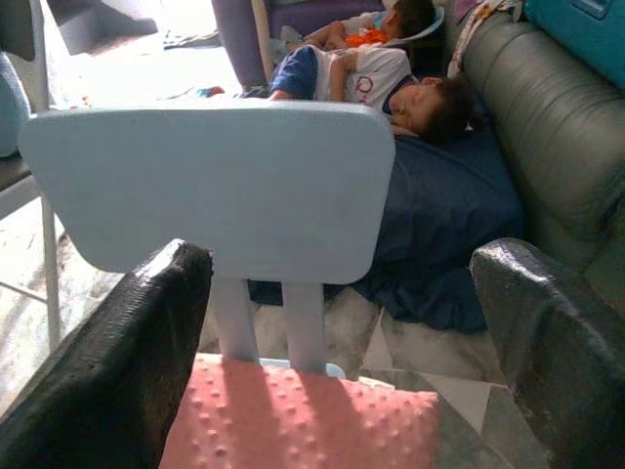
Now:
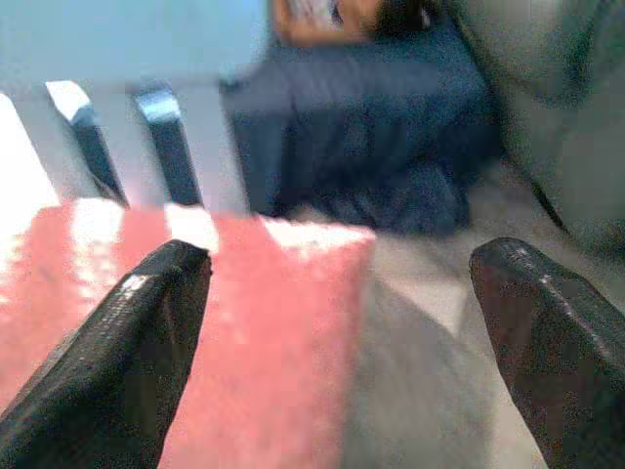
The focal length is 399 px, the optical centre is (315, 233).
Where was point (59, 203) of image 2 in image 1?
hidden
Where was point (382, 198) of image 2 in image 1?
[421, 293]
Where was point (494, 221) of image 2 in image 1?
hidden
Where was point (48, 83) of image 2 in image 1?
hidden
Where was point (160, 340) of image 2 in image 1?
on the gripper
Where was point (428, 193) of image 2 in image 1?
[462, 293]
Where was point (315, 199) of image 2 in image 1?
[360, 285]
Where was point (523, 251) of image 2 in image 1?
on the gripper
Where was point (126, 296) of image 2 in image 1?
on the gripper
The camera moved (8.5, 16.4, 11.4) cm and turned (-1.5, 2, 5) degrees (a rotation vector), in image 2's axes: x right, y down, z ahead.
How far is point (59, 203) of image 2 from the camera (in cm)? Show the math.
Same point in image 1: hidden, so can't triangulate
Depth ≈ 39.4 cm
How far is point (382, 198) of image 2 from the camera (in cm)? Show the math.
Same point in image 1: (421, 293)
Lens distortion: small
Corrected for the turn = (421, 293) rotated by (1.5, -2, -5) degrees = (410, 273)
Shift in y = 273 - 198 = 75 px
Pixels from centre = 273 - 233 = 40 px
Depth = (focal length × move down - pixels from centre × move ahead) / shift = (399 × 16.4 - 40 × 11.4) / 75 = (6543.6 - 456) / 75 = 6087.6 / 75 = 81.2 cm
